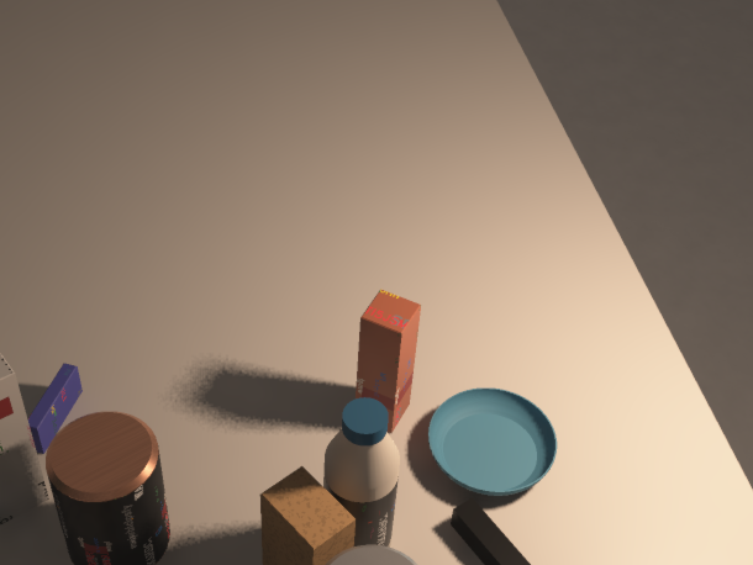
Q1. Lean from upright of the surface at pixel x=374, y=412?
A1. around 90°

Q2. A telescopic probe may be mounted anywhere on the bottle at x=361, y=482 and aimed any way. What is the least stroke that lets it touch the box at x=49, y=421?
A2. around 0.23 metres

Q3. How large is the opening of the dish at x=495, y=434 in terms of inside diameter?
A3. around 0.10 metres

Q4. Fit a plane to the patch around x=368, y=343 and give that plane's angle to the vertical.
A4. around 0°

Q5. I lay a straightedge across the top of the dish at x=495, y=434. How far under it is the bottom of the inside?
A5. around 0.02 metres

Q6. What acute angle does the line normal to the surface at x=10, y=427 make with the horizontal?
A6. around 0°

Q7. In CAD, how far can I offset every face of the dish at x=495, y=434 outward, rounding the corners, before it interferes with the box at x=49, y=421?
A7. around 0.28 metres

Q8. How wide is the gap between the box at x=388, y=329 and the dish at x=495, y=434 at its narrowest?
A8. around 0.03 metres

